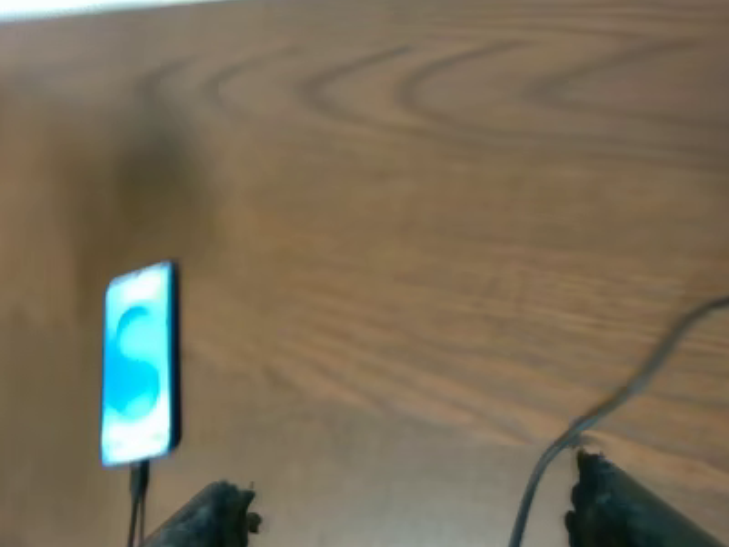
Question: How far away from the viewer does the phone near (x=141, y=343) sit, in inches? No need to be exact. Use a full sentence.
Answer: Seen from the camera, the phone near (x=141, y=343) lies at a depth of 19 in.

